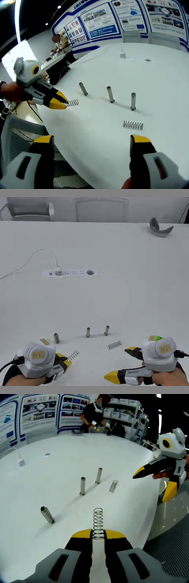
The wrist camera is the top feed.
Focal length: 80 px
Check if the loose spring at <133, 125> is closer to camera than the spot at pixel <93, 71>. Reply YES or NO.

YES

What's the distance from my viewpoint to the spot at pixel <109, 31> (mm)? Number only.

1836

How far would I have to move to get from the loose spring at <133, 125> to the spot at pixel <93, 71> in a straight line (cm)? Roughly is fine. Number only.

39

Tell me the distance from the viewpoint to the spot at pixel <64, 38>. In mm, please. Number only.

1827

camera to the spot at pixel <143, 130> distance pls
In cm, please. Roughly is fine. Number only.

16

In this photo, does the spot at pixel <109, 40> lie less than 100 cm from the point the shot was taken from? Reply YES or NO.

NO

